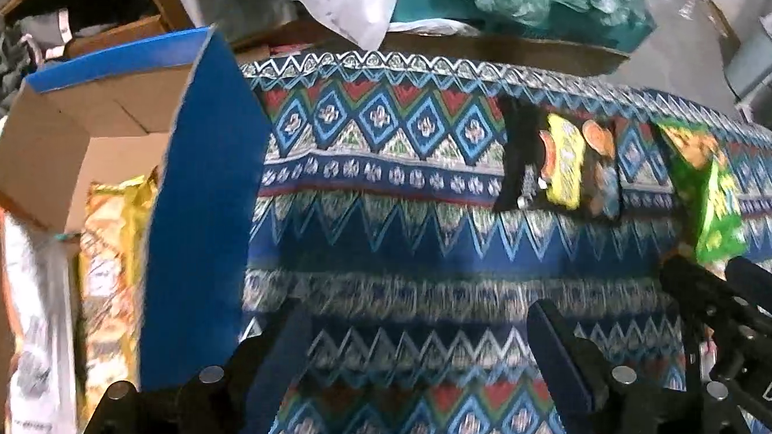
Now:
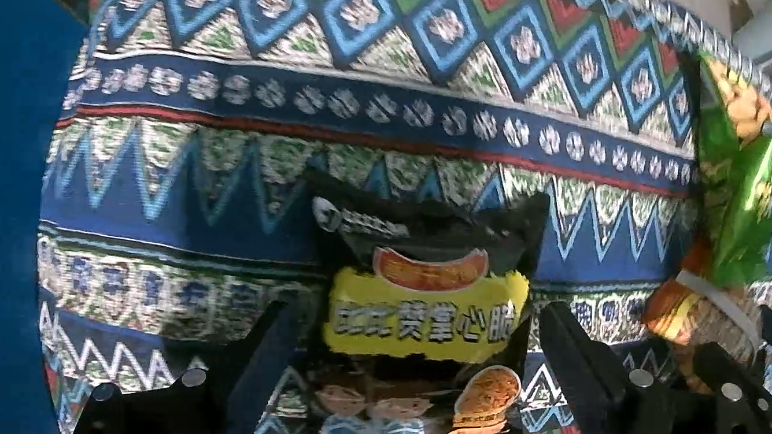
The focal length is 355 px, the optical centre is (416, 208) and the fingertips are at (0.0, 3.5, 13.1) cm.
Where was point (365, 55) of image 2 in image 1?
[433, 152]
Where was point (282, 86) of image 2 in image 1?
[381, 169]
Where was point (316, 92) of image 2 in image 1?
[401, 173]
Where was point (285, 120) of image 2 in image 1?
[383, 189]
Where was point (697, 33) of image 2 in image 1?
[667, 106]
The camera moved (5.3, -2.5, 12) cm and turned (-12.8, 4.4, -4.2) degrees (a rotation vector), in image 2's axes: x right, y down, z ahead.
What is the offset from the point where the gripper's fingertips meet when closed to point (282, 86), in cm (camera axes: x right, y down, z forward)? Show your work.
In image 1: (381, 169)
Lens distortion: too large to triangulate
Depth ≈ 12.1 cm
Right of the camera ≈ -5.0 cm
Down from the camera ≈ -4.6 cm
Offset = (right, down, depth) - fingertips = (-5.0, -4.6, 12.1) - (0.0, 3.5, 13.1) = (-5.0, -8.1, -1.0) cm
Would the fingertips close on that exact spot? no
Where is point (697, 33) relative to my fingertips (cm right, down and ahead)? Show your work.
In image 1: (667, 106)
Lens distortion: too large to triangulate
Depth ≈ 15.1 cm
Right of the camera ≈ 17.8 cm
Down from the camera ≈ -11.1 cm
Offset = (right, down, depth) - fingertips = (17.8, -11.1, 15.1) - (0.0, 3.5, 13.1) = (17.8, -14.6, 2.0) cm
Would the fingertips close on that exact spot? no
